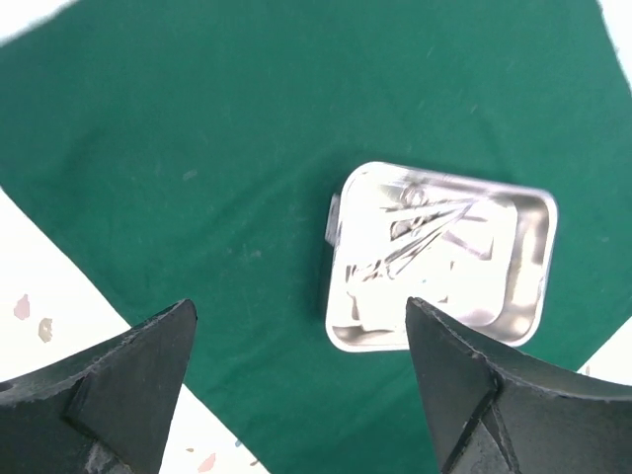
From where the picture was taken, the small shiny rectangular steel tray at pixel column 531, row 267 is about 41.0 cm away.
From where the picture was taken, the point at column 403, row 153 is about 37.0 cm away.
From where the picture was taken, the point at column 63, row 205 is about 28.1 cm away.
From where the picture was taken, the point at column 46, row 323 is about 28.6 cm away.
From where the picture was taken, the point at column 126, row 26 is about 28.1 cm away.
